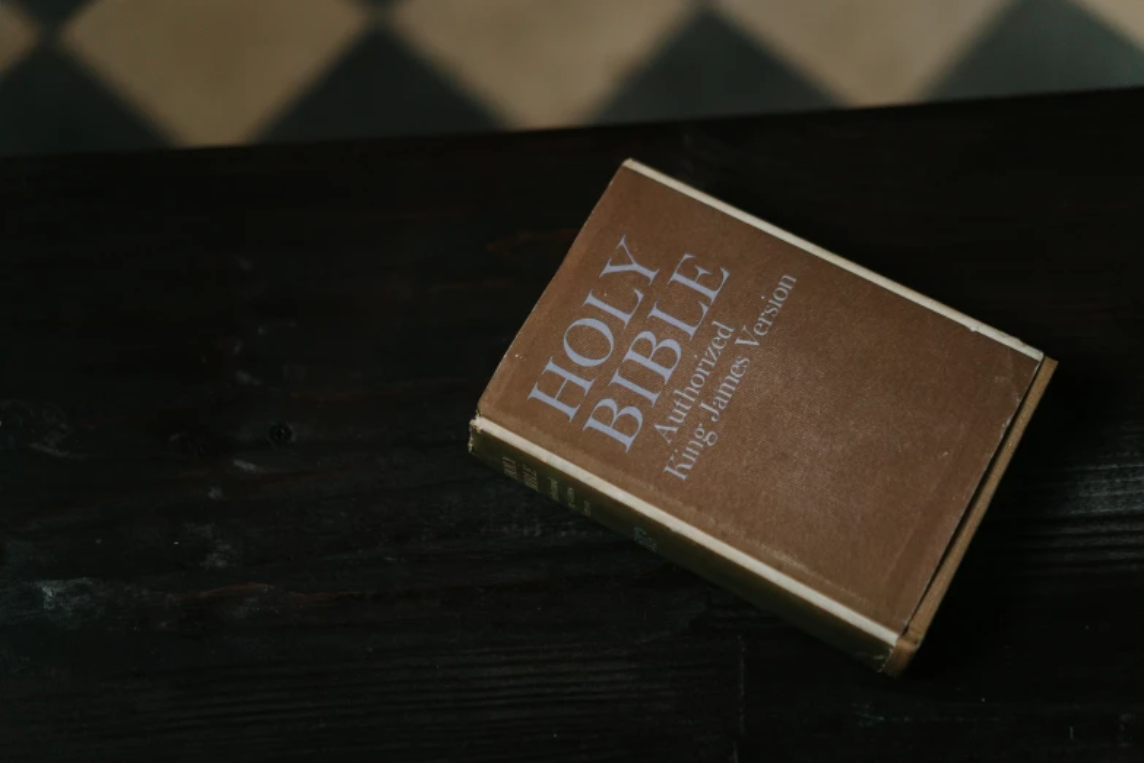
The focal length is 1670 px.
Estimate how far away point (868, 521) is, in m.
0.586
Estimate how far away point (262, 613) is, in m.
0.637
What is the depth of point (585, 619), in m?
0.631
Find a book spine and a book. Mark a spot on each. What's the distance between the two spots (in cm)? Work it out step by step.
Book spine: at (674, 545), depth ≈ 60.6 cm
Book: at (763, 411), depth ≈ 60.2 cm
Offset across the image ≈ 5.8 cm
Depth offset = 60.6 - 60.2 = 0.4 cm
Total distance = sqrt(offset across the image^2 + depth offset^2) = sqrt(5.8^2 + 0.4^2) = 5.8 cm
